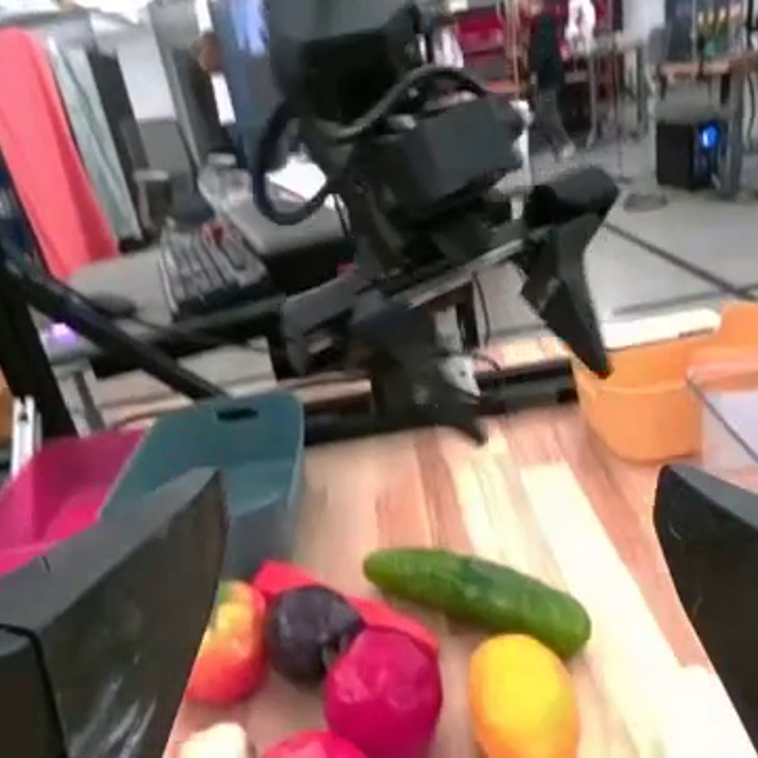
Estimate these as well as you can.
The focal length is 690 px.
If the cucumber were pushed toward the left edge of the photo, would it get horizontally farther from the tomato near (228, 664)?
no

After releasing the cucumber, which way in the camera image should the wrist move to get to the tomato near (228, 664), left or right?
left

